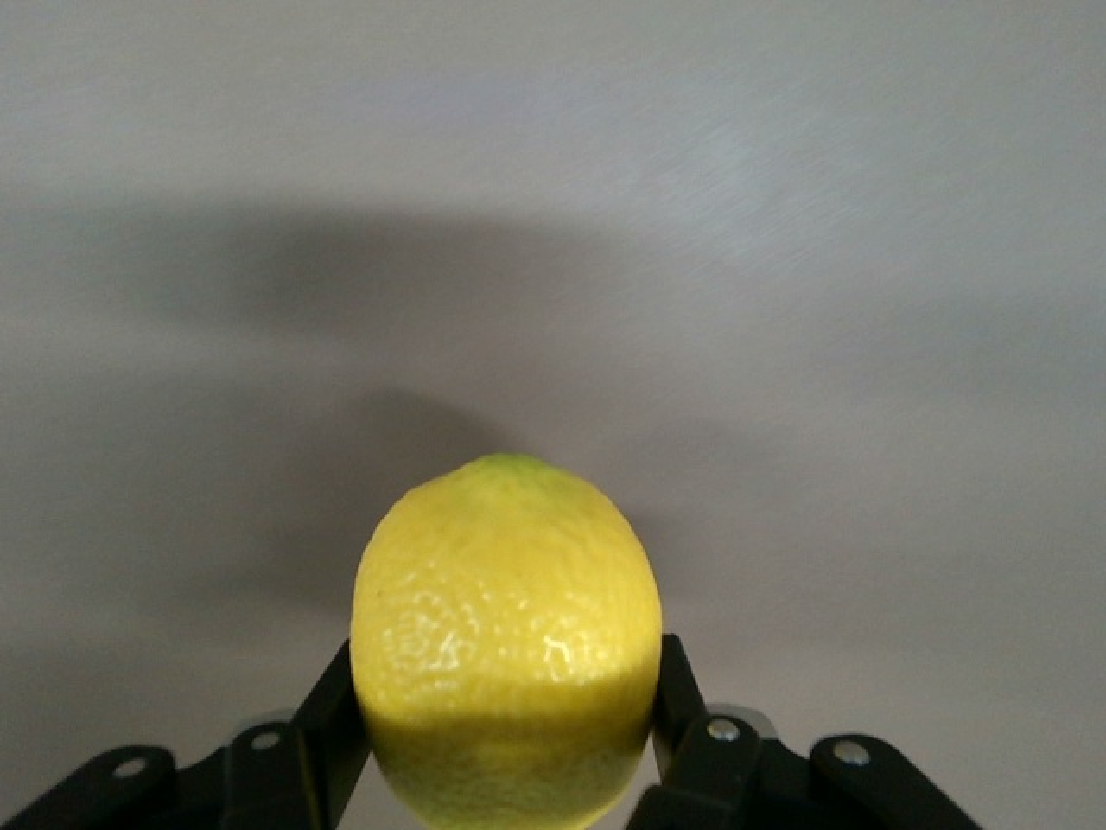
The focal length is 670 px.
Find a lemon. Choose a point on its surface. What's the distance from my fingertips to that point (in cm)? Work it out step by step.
Where the fingertips would meet: at (513, 661), depth ≈ 16.4 cm
Lemon: at (505, 632), depth ≈ 11.8 cm
Ahead = object depth - fingertip depth = 11.8 - 16.4 = -4.6 cm
Right of the fingertips ≈ 0.2 cm
Down from the fingertips ≈ -2.2 cm
Total distance = sqrt(ahead^2 + right^2 + down^2) = sqrt((-4.6)^2 + 0.2^2 + (-2.2)^2) = 5.1 cm
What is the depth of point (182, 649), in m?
0.21
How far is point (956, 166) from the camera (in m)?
0.18
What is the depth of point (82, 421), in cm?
19.4
